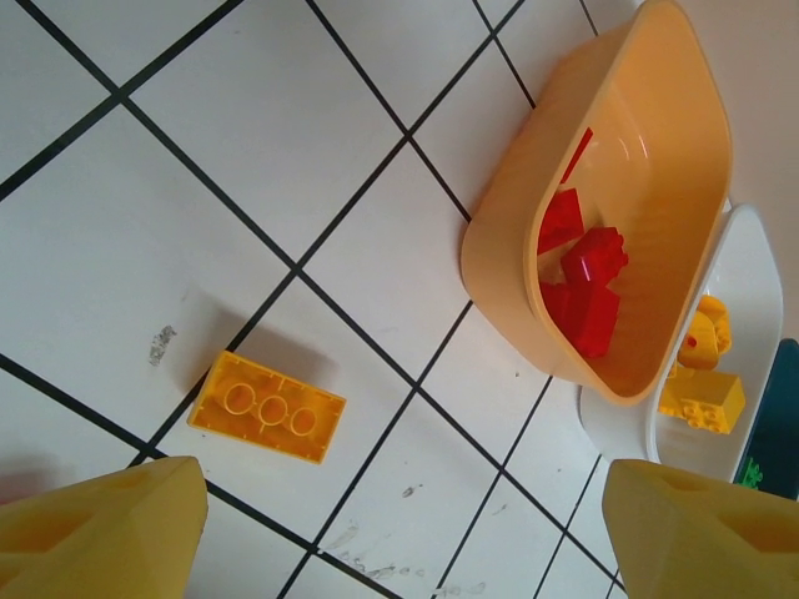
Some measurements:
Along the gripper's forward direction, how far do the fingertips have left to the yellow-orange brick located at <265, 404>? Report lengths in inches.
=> 3.9
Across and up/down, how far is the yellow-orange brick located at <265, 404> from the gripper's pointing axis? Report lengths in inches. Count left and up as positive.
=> [+2.3, -2.4]
